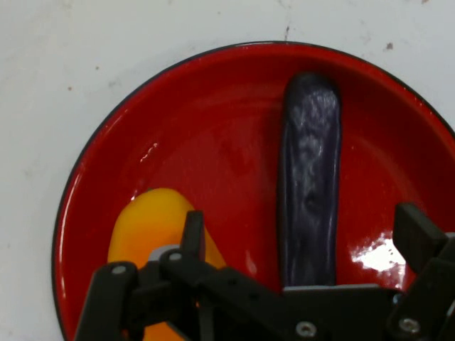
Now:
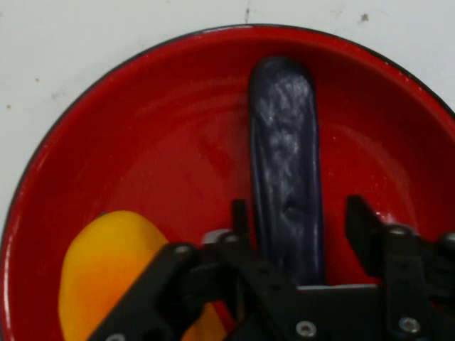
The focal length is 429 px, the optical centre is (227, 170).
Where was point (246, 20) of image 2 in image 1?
[285, 37]
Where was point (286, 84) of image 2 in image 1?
[318, 97]
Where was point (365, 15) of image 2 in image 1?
[390, 44]
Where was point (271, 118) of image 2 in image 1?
[302, 124]
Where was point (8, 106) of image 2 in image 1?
[70, 88]
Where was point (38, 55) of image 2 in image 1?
[99, 46]
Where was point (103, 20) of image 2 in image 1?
[160, 23]
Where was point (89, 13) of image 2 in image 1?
[148, 15]
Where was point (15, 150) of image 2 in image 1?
[74, 127]
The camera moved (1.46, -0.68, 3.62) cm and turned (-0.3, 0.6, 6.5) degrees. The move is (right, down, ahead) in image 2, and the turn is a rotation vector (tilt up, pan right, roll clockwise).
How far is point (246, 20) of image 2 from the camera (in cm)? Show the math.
Match in image 1: (285, 37)
Lens distortion: small
Without the rotation = (285, 37) rotated by (0.3, -0.6, -6.5) degrees = (265, 29)
Parallax in x = 265 − 246 = 19 px
Pixels from centre = 265 − 227 = 38 px
Depth = (focal length × move right − pixels from centre × move ahead) ÷ parallax = (429 × 1.46 − 38 × 3.62) ÷ 19 = (626.34 − 137.56) ÷ 19 = 488.78 ÷ 19 = 25.7 cm
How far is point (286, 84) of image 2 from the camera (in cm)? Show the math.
Match in image 1: (318, 97)
Lens distortion: small
Without the rotation = (318, 97) rotated by (0.3, -0.6, -6.5) degrees = (304, 85)
Parallax in x = 304 − 286 = 18 px
Pixels from centre = 304 − 227 = 77 px
Depth = (focal length × move right − pixels from centre × move ahead) ÷ parallax = (429 × 1.46 − 77 × 3.62) ÷ 18 = (626.34 − 278.74) ÷ 18 = 347.6 ÷ 18 = 19.3 cm
